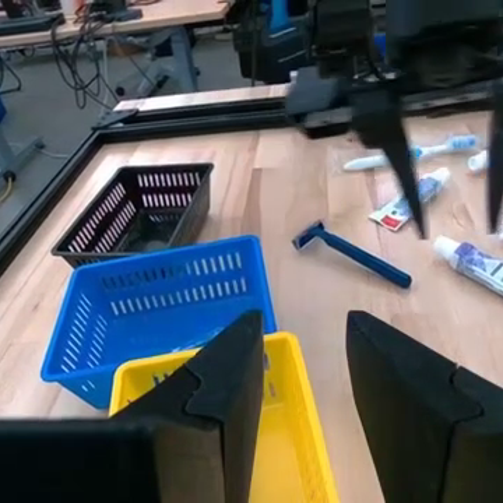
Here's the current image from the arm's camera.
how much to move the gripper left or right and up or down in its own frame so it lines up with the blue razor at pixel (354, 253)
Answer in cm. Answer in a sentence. The in-plane displacement from the gripper axis to the blue razor at pixel (354, 253) amounts to 6.7 centimeters to the right and 8.0 centimeters down.
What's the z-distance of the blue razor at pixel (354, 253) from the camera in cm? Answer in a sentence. From the lens, the blue razor at pixel (354, 253) is about 40.3 centimeters away.
